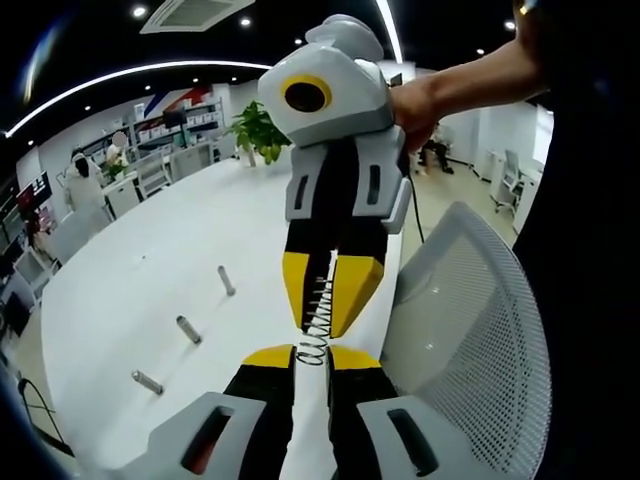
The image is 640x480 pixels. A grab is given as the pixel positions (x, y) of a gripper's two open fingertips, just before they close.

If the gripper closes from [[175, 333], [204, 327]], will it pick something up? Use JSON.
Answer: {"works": true}

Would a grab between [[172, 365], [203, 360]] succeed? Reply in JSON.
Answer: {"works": false, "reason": "misses"}

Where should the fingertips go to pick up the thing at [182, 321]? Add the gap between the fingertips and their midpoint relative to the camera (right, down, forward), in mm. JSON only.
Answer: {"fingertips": [[179, 339], [199, 322]], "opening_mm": 42, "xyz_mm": [-177, 116, 245]}

